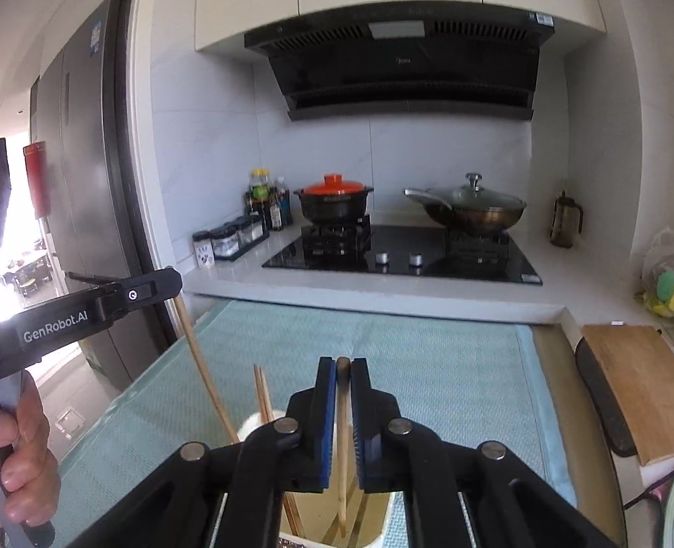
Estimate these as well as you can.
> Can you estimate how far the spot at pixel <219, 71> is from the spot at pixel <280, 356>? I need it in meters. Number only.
0.994
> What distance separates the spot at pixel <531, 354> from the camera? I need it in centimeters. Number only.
49.0
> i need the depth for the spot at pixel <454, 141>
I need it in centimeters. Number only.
97.5
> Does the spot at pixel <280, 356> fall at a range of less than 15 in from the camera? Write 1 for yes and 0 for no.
0
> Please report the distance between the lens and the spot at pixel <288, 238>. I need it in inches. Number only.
42.0
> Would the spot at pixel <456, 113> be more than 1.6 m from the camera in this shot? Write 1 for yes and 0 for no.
0
